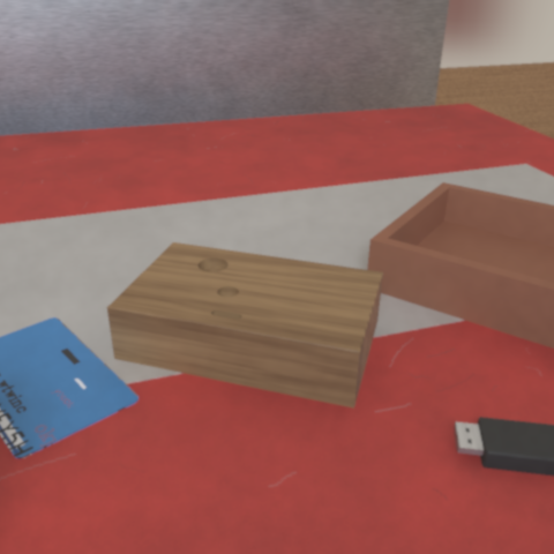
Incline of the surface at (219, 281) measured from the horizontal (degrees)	1°
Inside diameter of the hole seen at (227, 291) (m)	0.010 metres
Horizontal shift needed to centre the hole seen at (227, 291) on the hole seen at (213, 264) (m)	0.028 metres
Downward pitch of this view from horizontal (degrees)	29°
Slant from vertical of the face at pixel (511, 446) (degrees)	90°
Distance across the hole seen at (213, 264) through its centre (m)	0.015 metres
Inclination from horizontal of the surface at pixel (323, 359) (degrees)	90°
